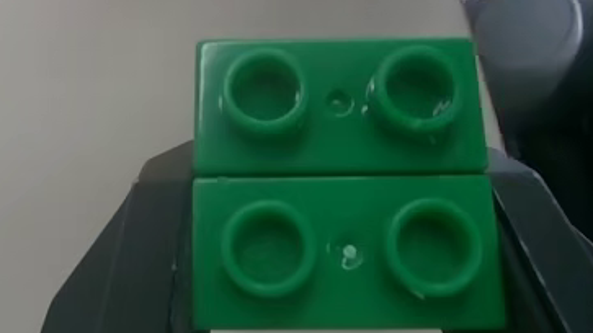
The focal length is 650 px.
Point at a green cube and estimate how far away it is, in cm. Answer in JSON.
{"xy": [285, 106], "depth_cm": 7.7}
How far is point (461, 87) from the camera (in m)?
0.075
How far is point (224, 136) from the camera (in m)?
0.076
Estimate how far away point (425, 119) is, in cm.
7.3
